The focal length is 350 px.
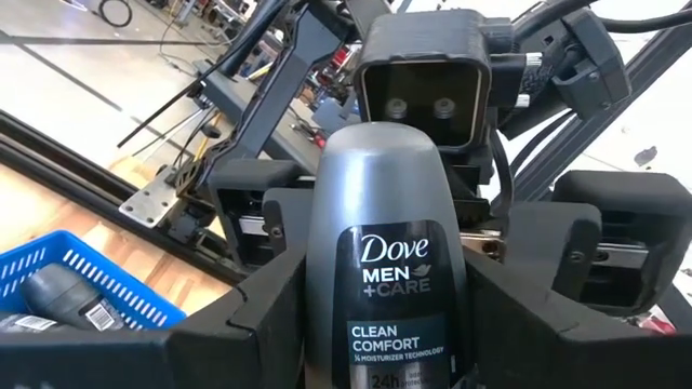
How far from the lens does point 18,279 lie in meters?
0.317

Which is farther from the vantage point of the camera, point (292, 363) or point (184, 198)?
point (184, 198)

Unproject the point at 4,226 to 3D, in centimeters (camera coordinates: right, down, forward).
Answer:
(-37.6, 3.2, 37.9)

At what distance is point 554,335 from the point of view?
0.060 m

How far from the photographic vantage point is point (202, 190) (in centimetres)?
46.6

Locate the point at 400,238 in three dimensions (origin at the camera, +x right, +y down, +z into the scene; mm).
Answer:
(12, 10, 83)

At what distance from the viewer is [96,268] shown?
359 millimetres

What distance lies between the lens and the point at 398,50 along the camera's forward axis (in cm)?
12.9

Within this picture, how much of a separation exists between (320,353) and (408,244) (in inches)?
1.33

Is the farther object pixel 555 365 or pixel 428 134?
pixel 428 134

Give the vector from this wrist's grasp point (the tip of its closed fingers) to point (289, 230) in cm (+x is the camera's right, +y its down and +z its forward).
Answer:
(-3.5, -0.5, 3.4)

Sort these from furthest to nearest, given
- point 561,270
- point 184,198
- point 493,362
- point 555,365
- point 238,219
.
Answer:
1. point 184,198
2. point 238,219
3. point 561,270
4. point 493,362
5. point 555,365

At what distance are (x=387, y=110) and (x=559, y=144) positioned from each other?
412mm

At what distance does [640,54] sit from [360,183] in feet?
1.633

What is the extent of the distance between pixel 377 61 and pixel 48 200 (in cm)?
50.6

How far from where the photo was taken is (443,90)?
0.434 feet

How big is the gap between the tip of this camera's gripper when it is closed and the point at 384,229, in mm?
28

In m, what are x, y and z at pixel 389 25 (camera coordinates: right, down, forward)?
(0.017, -0.071, 0.143)

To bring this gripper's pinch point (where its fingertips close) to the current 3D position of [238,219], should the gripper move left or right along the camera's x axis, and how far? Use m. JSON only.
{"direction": "left", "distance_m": 0.065}

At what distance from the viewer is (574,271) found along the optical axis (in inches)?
5.04

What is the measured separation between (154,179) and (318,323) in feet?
1.633

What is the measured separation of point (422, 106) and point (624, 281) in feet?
0.352

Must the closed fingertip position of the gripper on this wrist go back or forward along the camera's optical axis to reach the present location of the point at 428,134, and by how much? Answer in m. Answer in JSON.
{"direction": "forward", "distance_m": 0.038}

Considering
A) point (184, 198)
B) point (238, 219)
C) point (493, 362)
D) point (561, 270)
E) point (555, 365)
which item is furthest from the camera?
point (184, 198)

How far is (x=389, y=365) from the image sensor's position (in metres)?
0.077

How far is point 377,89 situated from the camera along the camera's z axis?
135mm

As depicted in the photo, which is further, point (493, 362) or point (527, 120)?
point (527, 120)
